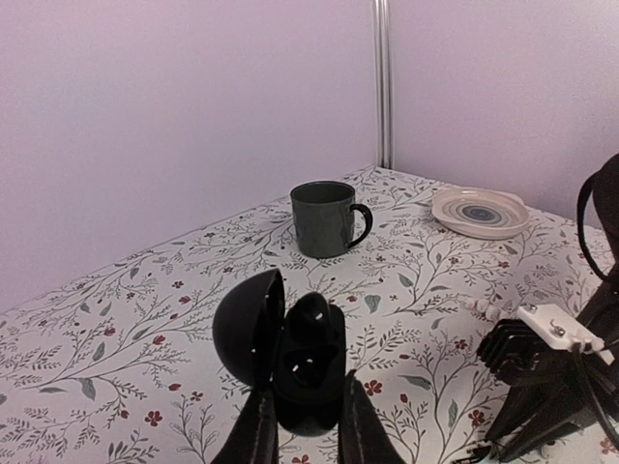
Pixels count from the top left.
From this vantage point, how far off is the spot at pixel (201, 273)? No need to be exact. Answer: 449 mm
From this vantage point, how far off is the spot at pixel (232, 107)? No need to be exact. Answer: 552 mm
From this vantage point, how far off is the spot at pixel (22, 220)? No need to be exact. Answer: 363 mm
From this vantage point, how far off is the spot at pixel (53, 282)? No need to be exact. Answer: 417 mm
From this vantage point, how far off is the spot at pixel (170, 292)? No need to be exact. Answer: 409 mm
